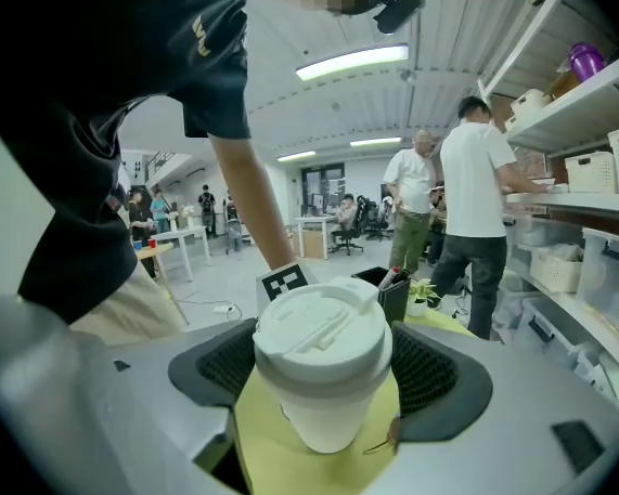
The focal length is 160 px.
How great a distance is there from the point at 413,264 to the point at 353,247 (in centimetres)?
220.2

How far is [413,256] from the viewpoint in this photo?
131.8 centimetres

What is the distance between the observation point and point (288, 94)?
2177 mm

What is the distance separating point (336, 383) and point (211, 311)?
2.071 metres

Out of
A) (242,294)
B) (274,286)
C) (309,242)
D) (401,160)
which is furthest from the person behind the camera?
(309,242)

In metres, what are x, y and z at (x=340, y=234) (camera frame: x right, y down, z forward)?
(0.628, -0.262, 3.235)

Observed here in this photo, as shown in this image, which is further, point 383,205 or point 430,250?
point 383,205

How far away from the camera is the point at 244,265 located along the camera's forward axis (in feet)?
9.763

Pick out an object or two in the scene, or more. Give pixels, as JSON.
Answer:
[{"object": "white lid", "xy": [322, 335]}]

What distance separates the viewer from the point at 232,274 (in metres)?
2.629

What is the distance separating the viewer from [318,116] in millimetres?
2940

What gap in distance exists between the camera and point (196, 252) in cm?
388.0

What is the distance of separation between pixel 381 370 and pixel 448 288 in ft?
4.452

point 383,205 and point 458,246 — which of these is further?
point 383,205

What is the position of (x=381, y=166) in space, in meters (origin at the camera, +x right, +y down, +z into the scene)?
(2.340, -2.712, 4.790)

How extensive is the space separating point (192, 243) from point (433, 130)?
650.8 cm

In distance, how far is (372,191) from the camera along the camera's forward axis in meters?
5.108

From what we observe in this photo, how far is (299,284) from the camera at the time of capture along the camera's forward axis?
20.4 centimetres
